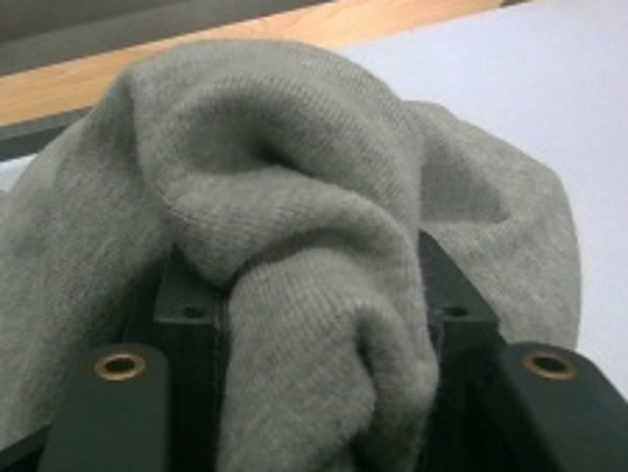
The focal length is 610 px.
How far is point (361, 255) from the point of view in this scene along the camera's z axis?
0.080m

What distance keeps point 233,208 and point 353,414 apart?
1.18 inches

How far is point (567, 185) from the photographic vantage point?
408 millimetres

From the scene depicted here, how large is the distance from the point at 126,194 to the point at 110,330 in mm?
22

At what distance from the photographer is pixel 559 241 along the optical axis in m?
0.125

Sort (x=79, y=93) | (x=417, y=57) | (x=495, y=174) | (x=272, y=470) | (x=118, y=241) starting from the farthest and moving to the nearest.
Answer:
(x=417, y=57) > (x=79, y=93) > (x=495, y=174) > (x=118, y=241) > (x=272, y=470)

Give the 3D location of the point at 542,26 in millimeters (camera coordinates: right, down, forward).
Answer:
(192, -178, 534)

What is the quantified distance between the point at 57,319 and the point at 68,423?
3.6 cm

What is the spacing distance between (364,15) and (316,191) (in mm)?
524

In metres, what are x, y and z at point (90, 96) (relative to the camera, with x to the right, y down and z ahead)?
(-0.174, -0.109, 0.455)

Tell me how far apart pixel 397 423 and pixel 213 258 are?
0.103 ft

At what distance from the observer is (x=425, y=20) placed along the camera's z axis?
564mm

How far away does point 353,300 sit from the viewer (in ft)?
0.240

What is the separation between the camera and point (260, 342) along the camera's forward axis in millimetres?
74

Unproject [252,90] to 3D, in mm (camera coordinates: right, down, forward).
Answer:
(-9, -20, 83)

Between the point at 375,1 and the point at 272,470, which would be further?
the point at 375,1

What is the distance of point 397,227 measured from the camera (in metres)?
0.082

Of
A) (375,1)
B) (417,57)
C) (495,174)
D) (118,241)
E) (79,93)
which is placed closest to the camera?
(118,241)

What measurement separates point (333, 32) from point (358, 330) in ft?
1.664

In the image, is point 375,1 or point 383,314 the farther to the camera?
point 375,1

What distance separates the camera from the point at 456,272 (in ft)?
0.302

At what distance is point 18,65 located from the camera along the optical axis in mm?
1463

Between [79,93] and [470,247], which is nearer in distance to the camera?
[470,247]
